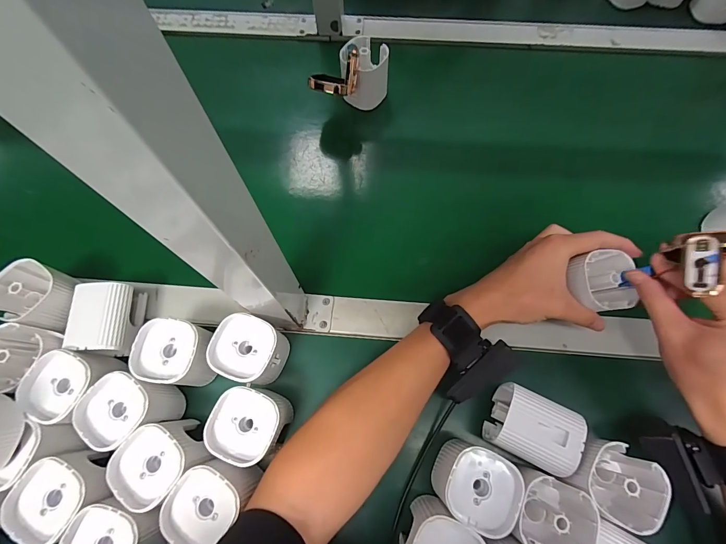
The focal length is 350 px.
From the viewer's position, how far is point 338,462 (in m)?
0.265

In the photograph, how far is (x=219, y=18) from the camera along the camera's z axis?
1.793 feet

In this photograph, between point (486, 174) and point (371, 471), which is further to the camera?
point (486, 174)

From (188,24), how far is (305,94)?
0.239 meters

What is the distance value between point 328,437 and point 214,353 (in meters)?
0.124

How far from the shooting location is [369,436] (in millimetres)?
277

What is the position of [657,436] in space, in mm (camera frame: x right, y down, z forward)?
(246, 137, 293)

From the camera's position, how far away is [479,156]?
19.52 inches

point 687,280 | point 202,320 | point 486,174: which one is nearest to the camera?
point 687,280

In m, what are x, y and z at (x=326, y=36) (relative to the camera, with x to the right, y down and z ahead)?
(-0.056, -0.358, 0.533)

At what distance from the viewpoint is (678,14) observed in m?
0.558

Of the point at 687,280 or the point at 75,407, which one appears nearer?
the point at 687,280

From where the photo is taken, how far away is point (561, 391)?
387 mm

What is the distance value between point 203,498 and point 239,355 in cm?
11.1

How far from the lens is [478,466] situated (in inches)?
10.90

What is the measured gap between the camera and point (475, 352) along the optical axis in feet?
1.037

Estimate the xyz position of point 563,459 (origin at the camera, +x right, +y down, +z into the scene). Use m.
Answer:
(0.160, 0.150, 0.281)

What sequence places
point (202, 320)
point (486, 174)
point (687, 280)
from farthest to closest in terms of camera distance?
point (486, 174) → point (202, 320) → point (687, 280)

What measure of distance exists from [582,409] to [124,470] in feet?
1.409

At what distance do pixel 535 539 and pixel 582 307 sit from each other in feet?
0.645

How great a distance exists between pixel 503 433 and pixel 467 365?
0.059 meters

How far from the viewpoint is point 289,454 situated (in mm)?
271

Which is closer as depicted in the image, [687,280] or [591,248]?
[687,280]
